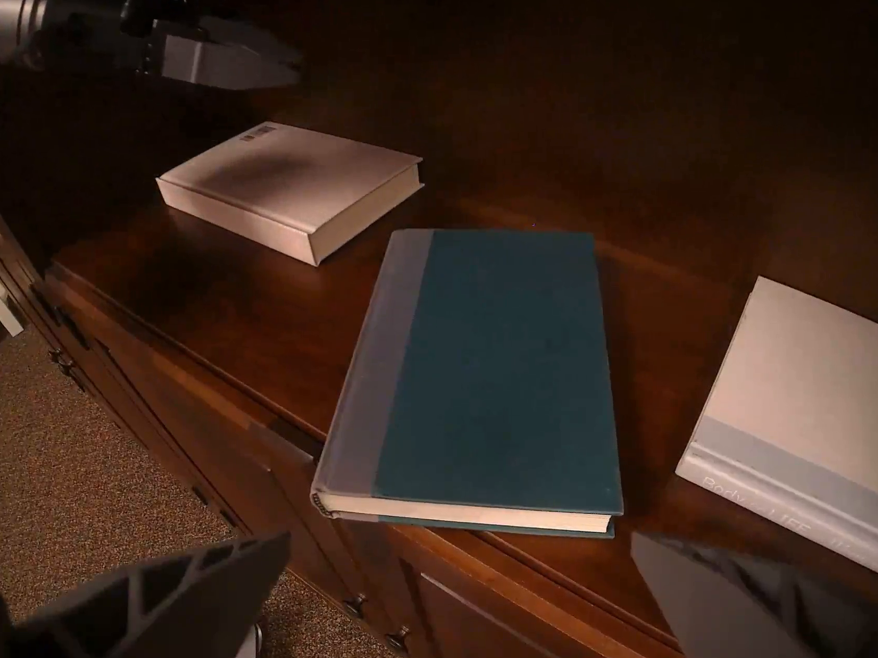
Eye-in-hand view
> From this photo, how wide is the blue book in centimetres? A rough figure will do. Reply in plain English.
The blue book has a width of 16 centimeters.
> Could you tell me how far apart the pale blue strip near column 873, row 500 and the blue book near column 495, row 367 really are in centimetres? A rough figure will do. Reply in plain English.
Taking depth into account, the pale blue strip and the blue book are 23 centimeters apart.
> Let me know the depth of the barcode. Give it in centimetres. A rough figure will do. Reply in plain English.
The depth at the barcode is 55 centimeters.
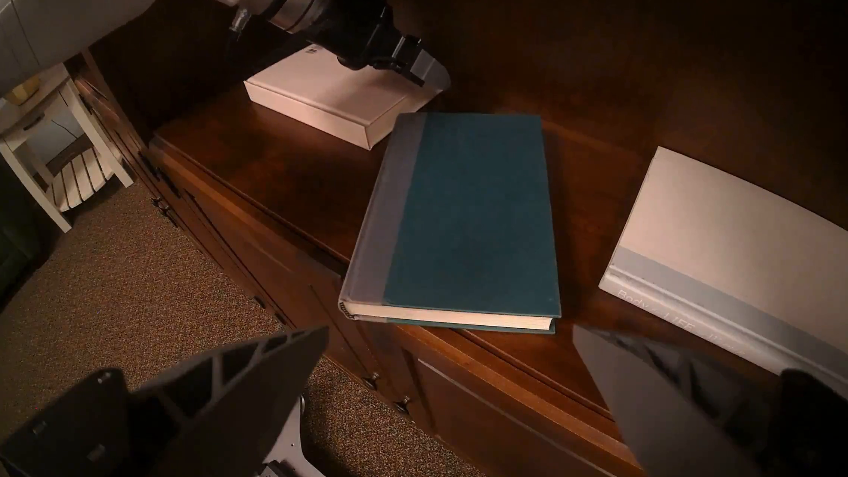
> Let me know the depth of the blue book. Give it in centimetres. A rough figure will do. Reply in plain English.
The depth at the blue book is 31 centimeters.
